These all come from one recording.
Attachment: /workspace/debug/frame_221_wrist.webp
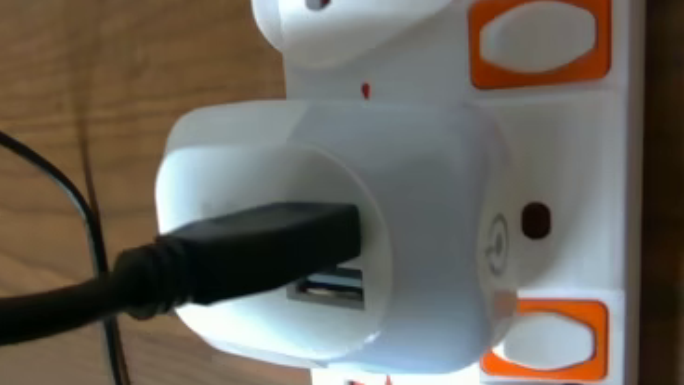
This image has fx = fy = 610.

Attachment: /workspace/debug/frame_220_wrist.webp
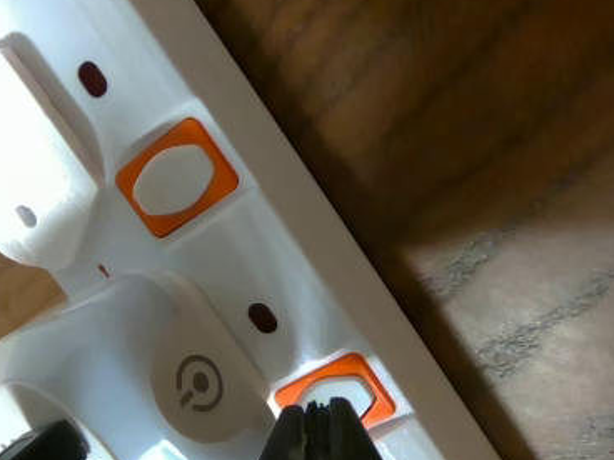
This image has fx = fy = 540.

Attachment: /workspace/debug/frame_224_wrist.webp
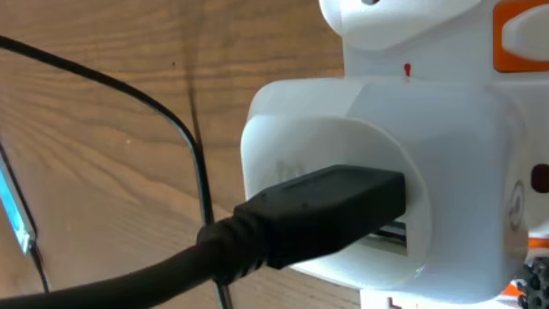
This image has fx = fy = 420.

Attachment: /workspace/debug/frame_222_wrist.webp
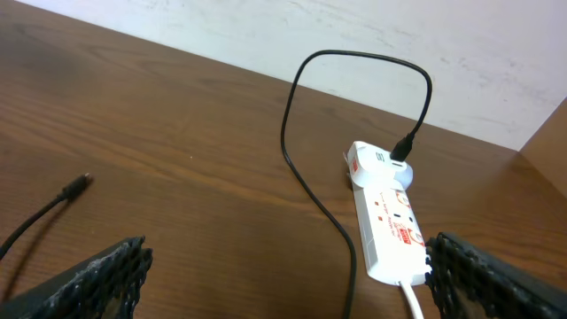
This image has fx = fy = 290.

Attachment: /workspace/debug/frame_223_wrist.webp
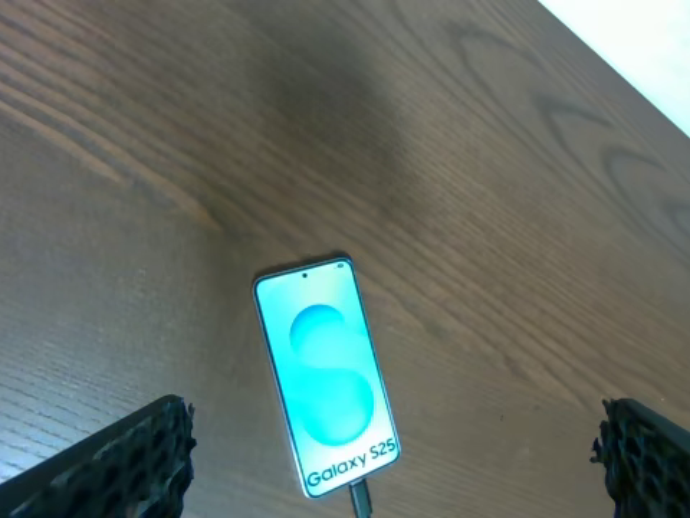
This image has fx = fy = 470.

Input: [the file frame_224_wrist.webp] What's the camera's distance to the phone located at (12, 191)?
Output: 53.4 cm
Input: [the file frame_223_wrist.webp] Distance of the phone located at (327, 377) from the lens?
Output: 31.1 cm
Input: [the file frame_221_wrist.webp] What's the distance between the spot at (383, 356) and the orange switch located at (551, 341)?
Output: 3.7 cm
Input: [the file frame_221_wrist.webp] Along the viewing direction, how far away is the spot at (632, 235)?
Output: 11.6 cm
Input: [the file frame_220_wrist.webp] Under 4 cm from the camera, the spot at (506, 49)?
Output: nope
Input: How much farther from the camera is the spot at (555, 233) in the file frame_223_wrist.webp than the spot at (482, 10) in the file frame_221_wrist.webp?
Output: 30.1 cm
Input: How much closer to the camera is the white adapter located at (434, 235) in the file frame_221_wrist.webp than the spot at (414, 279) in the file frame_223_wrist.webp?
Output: 26.5 cm
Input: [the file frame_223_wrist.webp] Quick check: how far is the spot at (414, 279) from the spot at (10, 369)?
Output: 24.9 cm
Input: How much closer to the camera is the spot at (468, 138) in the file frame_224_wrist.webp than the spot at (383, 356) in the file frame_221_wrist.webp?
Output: 2.6 cm
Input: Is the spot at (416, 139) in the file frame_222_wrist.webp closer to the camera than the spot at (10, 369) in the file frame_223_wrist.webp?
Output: nope
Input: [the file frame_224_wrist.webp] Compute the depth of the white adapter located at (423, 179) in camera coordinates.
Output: 7.3 cm
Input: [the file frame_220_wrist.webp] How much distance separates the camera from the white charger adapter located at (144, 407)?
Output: 8.3 cm
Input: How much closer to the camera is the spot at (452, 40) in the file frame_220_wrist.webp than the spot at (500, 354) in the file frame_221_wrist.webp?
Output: 2.7 cm
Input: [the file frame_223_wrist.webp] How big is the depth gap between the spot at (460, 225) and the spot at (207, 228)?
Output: 7.0 cm
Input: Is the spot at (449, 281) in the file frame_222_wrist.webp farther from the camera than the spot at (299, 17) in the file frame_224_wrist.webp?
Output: nope
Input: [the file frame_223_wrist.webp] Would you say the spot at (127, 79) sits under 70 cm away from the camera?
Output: yep
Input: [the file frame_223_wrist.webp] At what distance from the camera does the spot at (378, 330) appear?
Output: 33.8 cm
